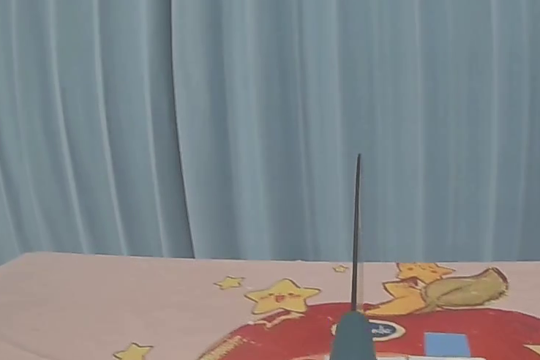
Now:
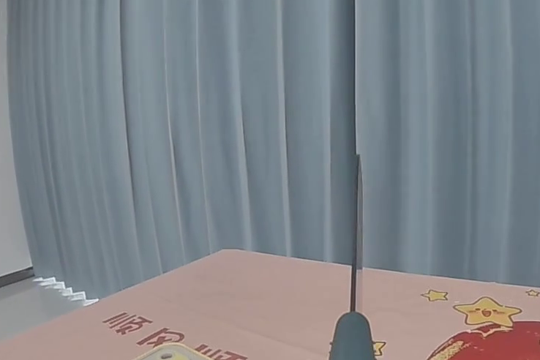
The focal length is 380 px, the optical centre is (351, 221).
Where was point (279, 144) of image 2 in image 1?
[101, 129]
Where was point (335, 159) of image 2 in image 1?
[159, 140]
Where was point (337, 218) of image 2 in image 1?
[167, 204]
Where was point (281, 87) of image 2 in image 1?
[99, 66]
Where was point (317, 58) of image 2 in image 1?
[135, 32]
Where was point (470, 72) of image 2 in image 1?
[296, 38]
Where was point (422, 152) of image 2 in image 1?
[249, 126]
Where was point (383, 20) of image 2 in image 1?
out of view
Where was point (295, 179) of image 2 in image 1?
[120, 166]
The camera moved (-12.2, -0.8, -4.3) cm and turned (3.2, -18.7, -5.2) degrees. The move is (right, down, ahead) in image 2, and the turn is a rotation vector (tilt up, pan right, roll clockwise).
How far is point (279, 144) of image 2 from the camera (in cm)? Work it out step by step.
Match in image 1: (101, 129)
Lens distortion: too large to triangulate
Estimated depth: about 123.1 cm
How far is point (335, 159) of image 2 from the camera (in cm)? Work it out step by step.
Match in image 1: (159, 140)
Lens distortion: too large to triangulate
Estimated depth: about 114.5 cm
